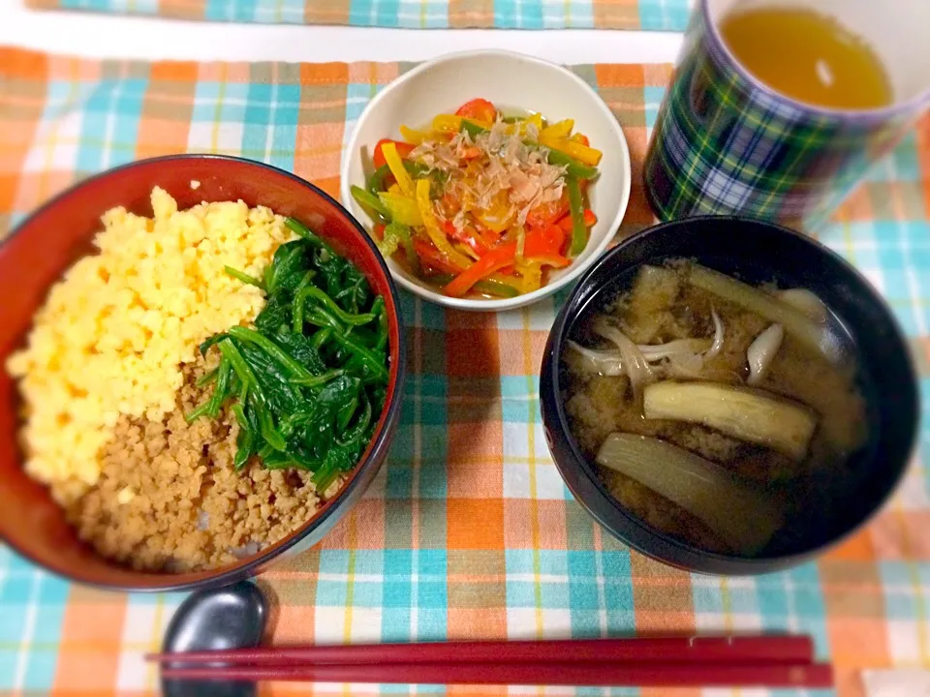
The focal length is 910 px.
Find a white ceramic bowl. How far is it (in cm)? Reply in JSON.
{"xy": [504, 93], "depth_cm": 37.4}
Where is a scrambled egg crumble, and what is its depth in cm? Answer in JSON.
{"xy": [133, 327], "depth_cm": 29.6}
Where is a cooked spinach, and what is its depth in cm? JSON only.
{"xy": [303, 363], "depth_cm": 30.5}
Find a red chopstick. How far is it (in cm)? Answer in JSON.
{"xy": [530, 677], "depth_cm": 28.7}
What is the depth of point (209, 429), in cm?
30.1
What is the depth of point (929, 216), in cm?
32.9
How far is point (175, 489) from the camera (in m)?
0.294
